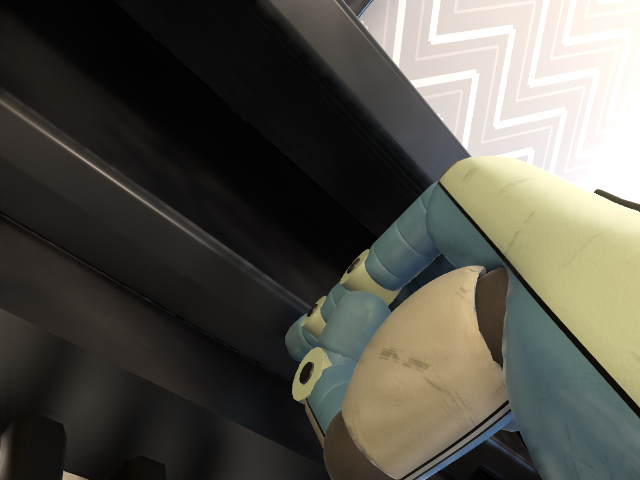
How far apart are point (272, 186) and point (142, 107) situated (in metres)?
0.086

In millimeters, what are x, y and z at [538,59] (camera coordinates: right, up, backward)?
(247, 204, -556)

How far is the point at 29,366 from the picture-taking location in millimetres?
97

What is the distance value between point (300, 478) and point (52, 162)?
4.13 inches

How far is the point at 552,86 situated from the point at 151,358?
593 millimetres

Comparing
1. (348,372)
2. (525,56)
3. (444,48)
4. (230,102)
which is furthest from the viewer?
(525,56)

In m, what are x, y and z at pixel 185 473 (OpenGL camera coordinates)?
(-0.033, -0.056, -0.119)

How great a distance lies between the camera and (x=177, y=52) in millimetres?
326

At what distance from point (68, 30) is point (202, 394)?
15.8cm

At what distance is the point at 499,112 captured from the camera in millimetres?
559

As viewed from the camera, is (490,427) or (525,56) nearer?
(490,427)

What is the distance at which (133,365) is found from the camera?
4.27 inches

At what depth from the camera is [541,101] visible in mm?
577

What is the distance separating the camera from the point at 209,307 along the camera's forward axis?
0.152 meters

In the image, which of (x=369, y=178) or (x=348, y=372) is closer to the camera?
(x=348, y=372)

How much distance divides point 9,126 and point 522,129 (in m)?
0.567

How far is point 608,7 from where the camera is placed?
57.0cm

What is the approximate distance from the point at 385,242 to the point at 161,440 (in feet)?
0.237

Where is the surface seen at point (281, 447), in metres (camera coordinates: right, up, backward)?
(-0.010, -0.054, -0.128)

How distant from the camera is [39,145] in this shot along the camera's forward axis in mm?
121

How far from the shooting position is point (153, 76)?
24.1 cm

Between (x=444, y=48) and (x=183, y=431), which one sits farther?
(x=444, y=48)

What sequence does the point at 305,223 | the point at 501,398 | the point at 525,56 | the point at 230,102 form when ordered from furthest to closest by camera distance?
the point at 525,56 > the point at 230,102 > the point at 305,223 > the point at 501,398
